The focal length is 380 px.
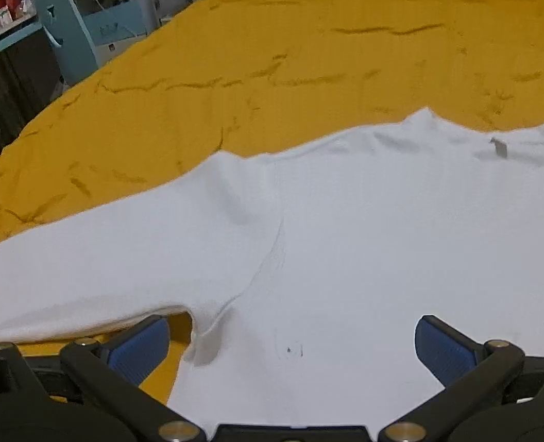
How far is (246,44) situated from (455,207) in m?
0.569

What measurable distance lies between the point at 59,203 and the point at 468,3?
44.65 inches

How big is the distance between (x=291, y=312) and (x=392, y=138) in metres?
0.221

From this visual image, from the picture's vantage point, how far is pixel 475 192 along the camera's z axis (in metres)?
0.291

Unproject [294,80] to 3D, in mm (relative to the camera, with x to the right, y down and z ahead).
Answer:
(32, -206, 530)

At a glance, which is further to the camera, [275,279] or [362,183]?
[362,183]

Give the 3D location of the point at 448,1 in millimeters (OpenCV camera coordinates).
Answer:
(520, -669, 913)

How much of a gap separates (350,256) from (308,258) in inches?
1.12

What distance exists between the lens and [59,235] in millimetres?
284

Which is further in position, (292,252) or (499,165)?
(499,165)

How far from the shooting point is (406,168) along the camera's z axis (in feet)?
1.078

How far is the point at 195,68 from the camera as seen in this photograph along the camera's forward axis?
61.0 centimetres

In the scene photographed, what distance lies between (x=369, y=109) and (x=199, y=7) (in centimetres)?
81.2

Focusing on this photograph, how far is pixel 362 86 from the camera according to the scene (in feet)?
1.583

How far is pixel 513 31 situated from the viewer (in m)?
0.680

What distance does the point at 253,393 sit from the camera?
184 millimetres

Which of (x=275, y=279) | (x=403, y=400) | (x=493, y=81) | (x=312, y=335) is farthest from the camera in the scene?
(x=493, y=81)

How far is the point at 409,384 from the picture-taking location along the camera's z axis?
6.88 inches

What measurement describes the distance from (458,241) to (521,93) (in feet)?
1.150

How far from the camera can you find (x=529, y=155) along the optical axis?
0.314 meters

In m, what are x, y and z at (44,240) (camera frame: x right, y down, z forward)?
(-0.195, 0.015, 0.283)

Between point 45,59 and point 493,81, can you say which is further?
point 45,59

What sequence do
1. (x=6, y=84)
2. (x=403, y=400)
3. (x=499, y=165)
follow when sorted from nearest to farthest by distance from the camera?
(x=403, y=400)
(x=499, y=165)
(x=6, y=84)
